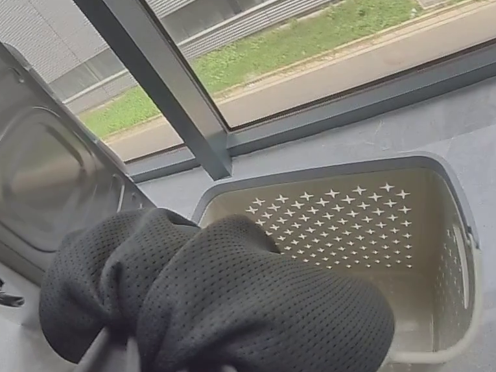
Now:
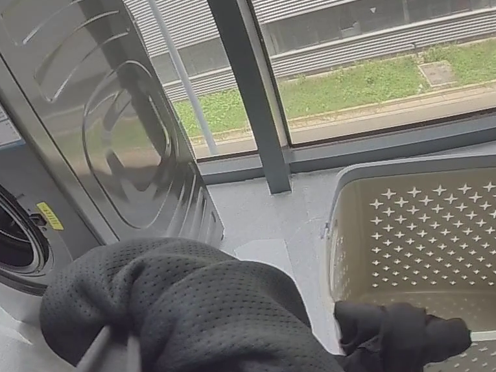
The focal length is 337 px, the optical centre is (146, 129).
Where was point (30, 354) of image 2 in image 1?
[29, 351]
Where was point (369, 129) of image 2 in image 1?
[301, 101]
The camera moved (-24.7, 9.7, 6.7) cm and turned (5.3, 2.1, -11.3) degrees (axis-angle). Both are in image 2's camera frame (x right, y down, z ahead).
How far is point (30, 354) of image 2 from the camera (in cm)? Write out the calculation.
In image 1: (29, 351)
Lens distortion: too large to triangulate
Estimated depth ≈ 82.2 cm
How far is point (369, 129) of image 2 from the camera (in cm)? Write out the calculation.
In image 1: (301, 101)
Lens distortion: too large to triangulate
Estimated depth ≈ 92.5 cm
